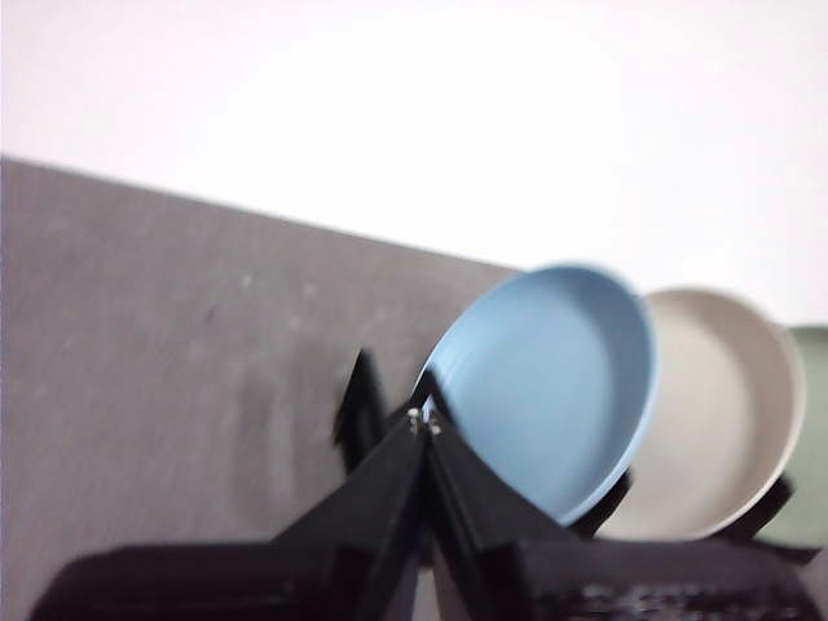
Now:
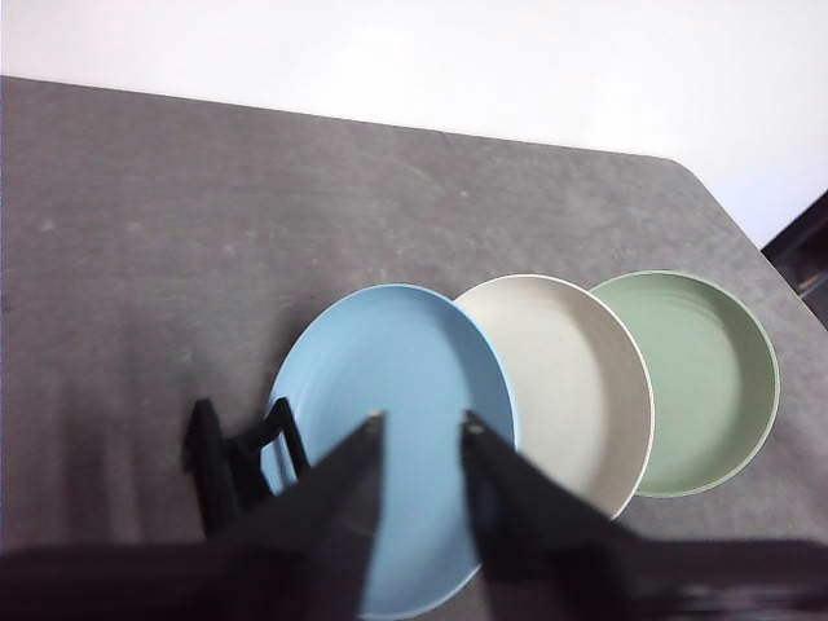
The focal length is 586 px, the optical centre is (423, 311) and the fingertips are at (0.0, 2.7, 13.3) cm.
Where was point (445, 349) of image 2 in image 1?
[591, 330]
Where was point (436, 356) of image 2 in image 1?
[582, 336]
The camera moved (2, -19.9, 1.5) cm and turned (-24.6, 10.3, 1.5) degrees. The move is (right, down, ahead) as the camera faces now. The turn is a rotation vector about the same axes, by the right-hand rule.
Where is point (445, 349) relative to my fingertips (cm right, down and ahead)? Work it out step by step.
In image 1: (591, 330)
Lens distortion: small
Without the rotation = (591, 330) rotated by (24.6, -10.3, -1.5) degrees = (486, 65)
Shift in y = 65 − 349 = -284 px
Pixels from centre = 65 − 311 = -246 px
Depth = (focal length × move down − pixels from centre × move ahead) ÷ shift = (586 × (-19.9) − (-246) × 1.5) ÷ (-284) = (-11661.4 − (-369)) ÷ (-284) = -11292.4 ÷ (-284) = 39.8 cm
Right of the camera = (x − centre x) × depth ÷ focal length = (445 − 423) × 39.8 ÷ 586 = 1.5 cm
Down from the camera = (y − centre y) × depth ÷ focal length = (349 − 311) × 39.8 ÷ 586 = 2.6 cm
Offset = (right, down, depth) − fingertips = (1.5, 2.6, 39.8) − (0.0, 2.7, 13.3) = (1.5, -0.1, 26.5) cm
Between the fingers? no
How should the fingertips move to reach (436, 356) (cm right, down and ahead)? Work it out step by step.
In image 1: (582, 336)
Lens distortion: small
Without the rotation = (582, 336) rotated by (24.6, -10.3, -1.5) degrees = (477, 72)
Shift in y = 72 − 356 = -284 px
Pixels from centre = 72 − 311 = -239 px
Depth = (focal length × move down − pixels from centre × move ahead) ÷ shift = (586 × (-19.9) − (-239) × 1.5) ÷ (-284) = (-11661.4 − (-358.5)) ÷ (-284) = -11302.9 ÷ (-284) = 39.8 cm
Right of the camera = (x − centre x) × depth ÷ focal length = (436 − 423) × 39.8 ÷ 586 = 0.9 cm
Down from the camera = (y − centre y) × depth ÷ focal length = (356 − 311) × 39.8 ÷ 586 = 3.1 cm
Offset = (right, down, depth) − fingertips = (0.9, 3.1, 39.8) − (0.0, 2.7, 13.3) = (0.9, 0.4, 26.5) cm
Between the fingers? no
